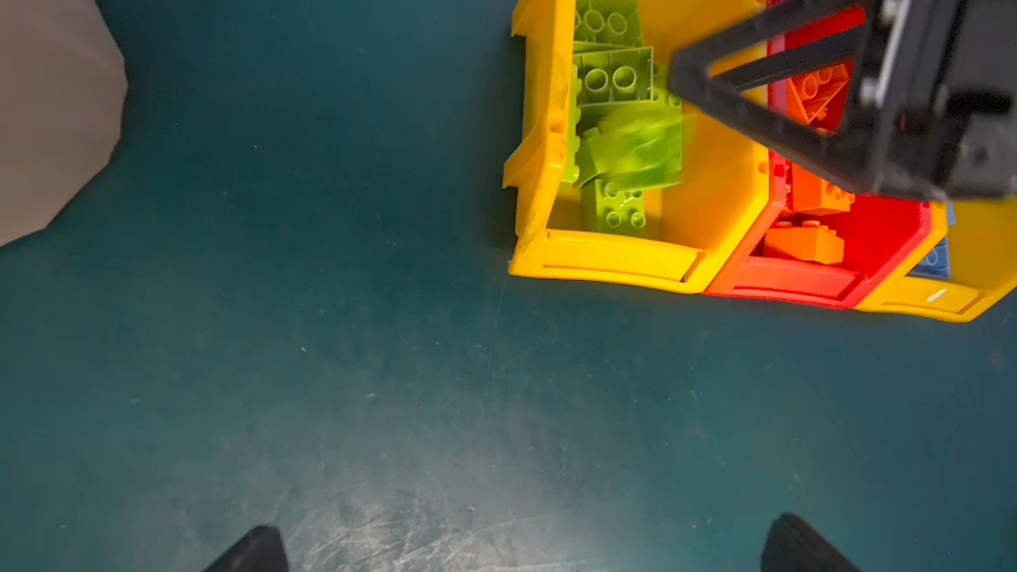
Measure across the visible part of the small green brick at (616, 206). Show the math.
Actual span ≈ 3.7 cm
Opposite edges: (581, 203), (644, 210)
Span in pixels = √((644 − 581)² + (210 − 203)²) = 63 px
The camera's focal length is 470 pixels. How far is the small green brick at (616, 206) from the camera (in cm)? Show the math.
Distance from the camera = focal length × actual span ÷ span in pixels = 470 × 3.7 ÷ 63 = 27.6 cm
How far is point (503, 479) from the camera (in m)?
0.261
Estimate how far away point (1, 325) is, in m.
0.201
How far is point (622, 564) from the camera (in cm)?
27.8
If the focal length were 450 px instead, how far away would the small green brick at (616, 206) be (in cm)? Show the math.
Distance from the camera = focal length × actual span ÷ span in pixels = 450 × 3.7 ÷ 63 = 26.4 cm
